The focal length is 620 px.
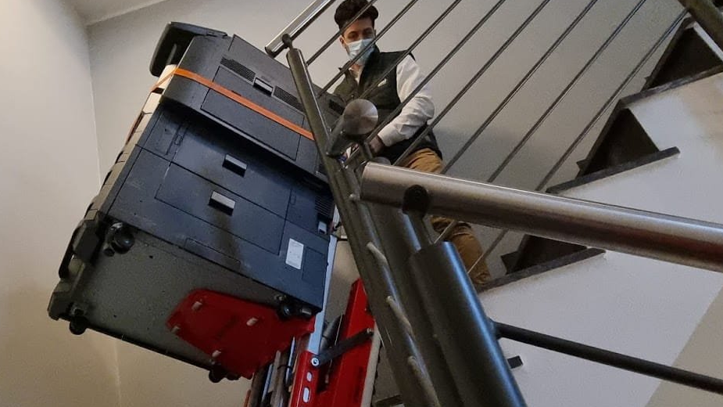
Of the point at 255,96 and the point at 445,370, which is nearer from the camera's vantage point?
the point at 445,370

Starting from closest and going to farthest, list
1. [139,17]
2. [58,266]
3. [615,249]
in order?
[615,249]
[58,266]
[139,17]

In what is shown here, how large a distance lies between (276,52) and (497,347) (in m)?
1.19

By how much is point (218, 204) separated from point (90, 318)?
39 centimetres

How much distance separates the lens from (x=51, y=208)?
7.16 ft

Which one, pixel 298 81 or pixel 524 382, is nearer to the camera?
pixel 524 382

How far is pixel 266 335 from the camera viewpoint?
149 centimetres

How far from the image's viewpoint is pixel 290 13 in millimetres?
2994

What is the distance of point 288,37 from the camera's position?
1532 mm

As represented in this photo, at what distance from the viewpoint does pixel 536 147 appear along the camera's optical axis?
7.51ft

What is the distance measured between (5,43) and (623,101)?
2.17 meters

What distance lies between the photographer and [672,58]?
1.58 m

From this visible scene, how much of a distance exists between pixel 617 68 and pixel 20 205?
216 cm

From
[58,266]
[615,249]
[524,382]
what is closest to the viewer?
[615,249]

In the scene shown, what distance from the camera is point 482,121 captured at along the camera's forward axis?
7.98ft

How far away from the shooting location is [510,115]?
7.80 ft

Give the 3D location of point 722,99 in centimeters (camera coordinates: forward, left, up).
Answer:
(139, -77, 22)

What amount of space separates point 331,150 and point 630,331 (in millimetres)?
654

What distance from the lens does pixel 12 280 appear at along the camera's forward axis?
1.82m

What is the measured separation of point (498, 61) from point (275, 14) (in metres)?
1.16

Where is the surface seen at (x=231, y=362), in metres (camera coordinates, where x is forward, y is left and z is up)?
(1.56, 0.34, -0.41)

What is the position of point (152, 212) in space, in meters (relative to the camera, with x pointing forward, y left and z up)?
(1.27, 0.44, -0.02)

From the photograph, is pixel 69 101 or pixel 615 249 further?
pixel 69 101
